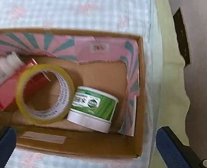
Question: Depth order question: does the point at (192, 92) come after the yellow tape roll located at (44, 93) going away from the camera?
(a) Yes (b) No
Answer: a

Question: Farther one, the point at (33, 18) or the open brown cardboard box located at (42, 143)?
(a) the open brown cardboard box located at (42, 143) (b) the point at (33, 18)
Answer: b

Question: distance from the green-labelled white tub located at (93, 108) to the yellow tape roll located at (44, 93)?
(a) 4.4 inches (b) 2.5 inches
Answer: a

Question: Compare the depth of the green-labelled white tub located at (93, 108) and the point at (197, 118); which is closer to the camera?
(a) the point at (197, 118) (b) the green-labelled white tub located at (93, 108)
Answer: b

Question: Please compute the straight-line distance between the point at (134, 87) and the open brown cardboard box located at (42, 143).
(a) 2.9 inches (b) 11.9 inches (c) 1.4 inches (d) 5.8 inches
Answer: d

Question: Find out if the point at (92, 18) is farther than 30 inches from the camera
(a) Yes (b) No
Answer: b

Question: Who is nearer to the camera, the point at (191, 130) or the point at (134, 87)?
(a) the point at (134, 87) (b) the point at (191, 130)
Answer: a

